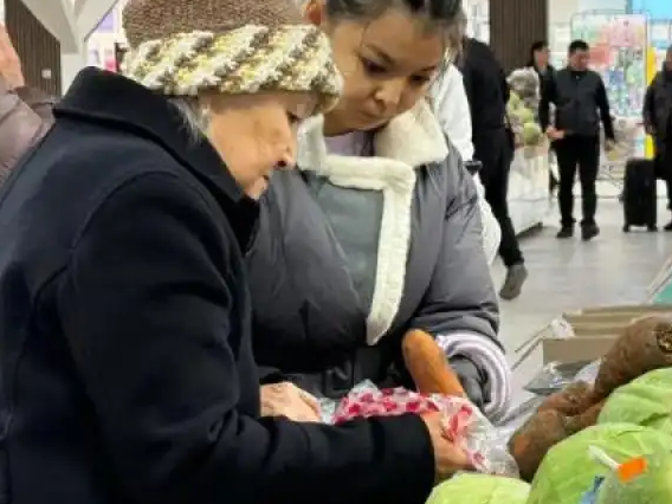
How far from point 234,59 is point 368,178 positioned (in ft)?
2.61

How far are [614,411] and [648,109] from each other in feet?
49.7

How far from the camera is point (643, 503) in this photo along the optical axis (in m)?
1.74

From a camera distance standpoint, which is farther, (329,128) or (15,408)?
(329,128)

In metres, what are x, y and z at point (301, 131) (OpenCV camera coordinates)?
(-0.05, -0.18, 2.77)

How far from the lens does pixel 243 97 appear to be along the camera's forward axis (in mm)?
2038

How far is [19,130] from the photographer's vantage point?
2.98 meters

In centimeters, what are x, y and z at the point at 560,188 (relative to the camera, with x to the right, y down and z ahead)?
(214, -61, 1715)

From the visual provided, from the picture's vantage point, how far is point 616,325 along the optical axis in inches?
171

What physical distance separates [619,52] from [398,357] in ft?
72.5

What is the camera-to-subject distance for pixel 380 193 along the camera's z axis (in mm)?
2787

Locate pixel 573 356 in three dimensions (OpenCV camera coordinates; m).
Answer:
(0.53, 0.23, 4.01)

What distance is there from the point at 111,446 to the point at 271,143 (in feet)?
1.29

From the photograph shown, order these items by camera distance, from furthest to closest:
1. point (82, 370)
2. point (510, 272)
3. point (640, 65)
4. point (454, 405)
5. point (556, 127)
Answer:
point (640, 65) → point (556, 127) → point (510, 272) → point (454, 405) → point (82, 370)

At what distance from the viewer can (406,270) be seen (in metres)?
2.80

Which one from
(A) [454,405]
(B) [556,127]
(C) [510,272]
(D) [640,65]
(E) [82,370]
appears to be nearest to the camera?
(E) [82,370]

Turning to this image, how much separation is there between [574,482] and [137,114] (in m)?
0.67

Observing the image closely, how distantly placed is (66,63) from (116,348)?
1209cm

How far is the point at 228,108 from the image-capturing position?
80.3 inches

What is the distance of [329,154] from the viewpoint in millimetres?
2810

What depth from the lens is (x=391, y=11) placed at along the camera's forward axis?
8.30 feet

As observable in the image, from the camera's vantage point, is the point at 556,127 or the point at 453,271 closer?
the point at 453,271

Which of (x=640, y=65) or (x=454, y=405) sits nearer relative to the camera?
(x=454, y=405)
